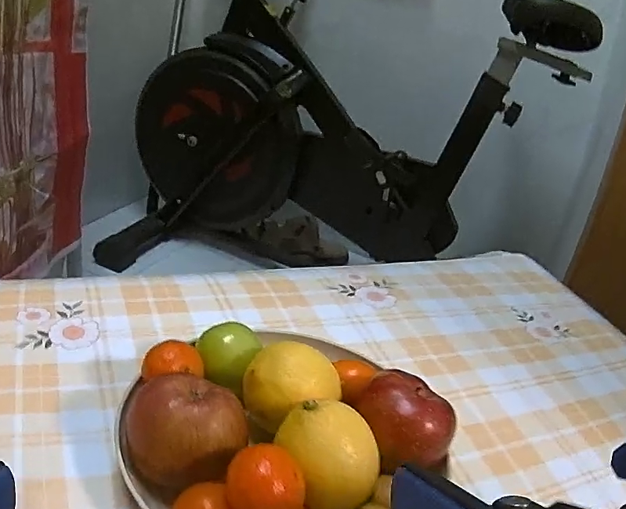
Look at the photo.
From where this photo was taken, how far away is the spot at pixel (287, 147)? Tell me briefly.
About 135.3 cm.
Is it the exercise bike seen at (291, 128) or the green apple seen at (229, 351) that's farther from the camera? Tell me briefly.
The exercise bike, by depth.
Which lies at the greater depth: the spot at pixel (444, 267) or the russet apple seen at (186, 438)? Answer in a sentence.
The spot at pixel (444, 267), it's more distant.
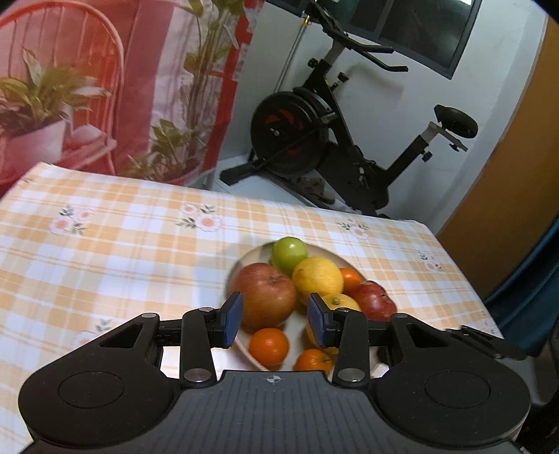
From where this photo was taken, how far away is the orange-and-white checked cloth seen at (104, 251)? Tell me briefly.
About 26.4 cm.
Is it the spot at pixel (227, 173) or the spot at pixel (364, 231) that's farther from the camera? Tell me briefly.
The spot at pixel (227, 173), by depth.
Which lies at the greater depth: the spot at pixel (302, 48) or the spot at pixel (152, 258)? Answer in a sentence.
The spot at pixel (302, 48), it's more distant.
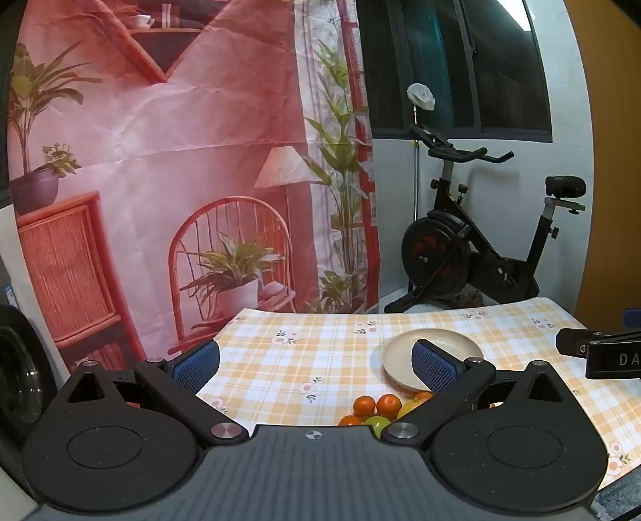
From where this photo was taken, how far away is the spot at pixel (73, 268)? Tell me briefly.
About 49.4 cm.
Is it the spot at pixel (141, 109) or the spot at pixel (161, 276) that's farther from the camera? Tell me briefly.
The spot at pixel (161, 276), by depth.
Which lies at the greater depth: the spot at pixel (423, 99) or the spot at pixel (345, 84)? Answer in a sentence.
The spot at pixel (423, 99), it's more distant.
